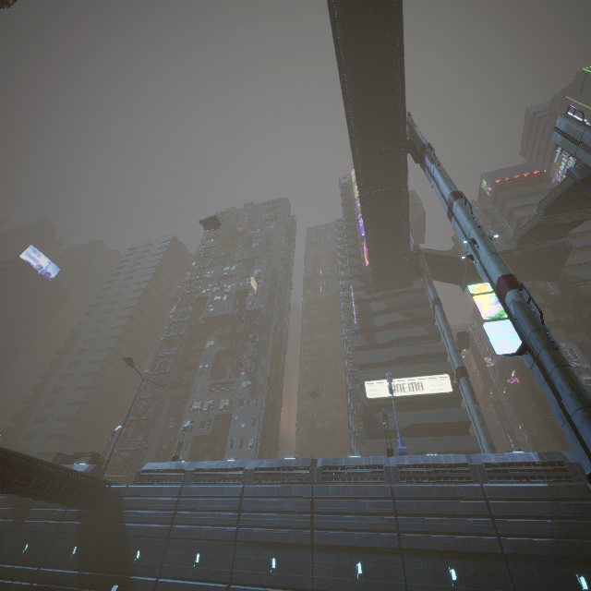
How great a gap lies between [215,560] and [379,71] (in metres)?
43.2

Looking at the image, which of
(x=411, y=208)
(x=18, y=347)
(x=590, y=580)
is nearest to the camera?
(x=590, y=580)

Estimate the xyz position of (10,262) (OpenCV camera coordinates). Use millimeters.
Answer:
(-74896, -8618, 77688)

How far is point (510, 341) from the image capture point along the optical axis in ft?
46.7

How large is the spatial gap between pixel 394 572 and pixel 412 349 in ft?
85.9

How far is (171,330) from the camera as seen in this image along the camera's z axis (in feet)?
198

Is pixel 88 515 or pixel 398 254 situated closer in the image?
pixel 88 515

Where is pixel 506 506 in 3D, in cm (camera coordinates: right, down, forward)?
(1373, 1373, 1923)

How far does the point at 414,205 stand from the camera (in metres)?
69.2

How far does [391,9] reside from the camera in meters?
24.3

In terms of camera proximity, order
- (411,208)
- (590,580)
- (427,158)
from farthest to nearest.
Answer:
(411,208) → (427,158) → (590,580)

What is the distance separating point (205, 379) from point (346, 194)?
53387 mm

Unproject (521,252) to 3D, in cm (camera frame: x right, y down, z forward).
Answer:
(2937, -559, 3844)

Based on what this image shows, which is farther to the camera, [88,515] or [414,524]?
[88,515]

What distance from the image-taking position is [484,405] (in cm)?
6169

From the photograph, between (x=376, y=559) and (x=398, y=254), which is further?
(x=398, y=254)

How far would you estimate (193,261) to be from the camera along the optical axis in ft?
258

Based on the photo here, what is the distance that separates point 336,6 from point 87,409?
7141 cm

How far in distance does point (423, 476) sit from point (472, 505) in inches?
128

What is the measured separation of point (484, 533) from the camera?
1872 cm

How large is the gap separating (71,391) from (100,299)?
28.6m

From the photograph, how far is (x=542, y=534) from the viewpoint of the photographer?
58.9 feet

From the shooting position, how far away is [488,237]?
18172 millimetres
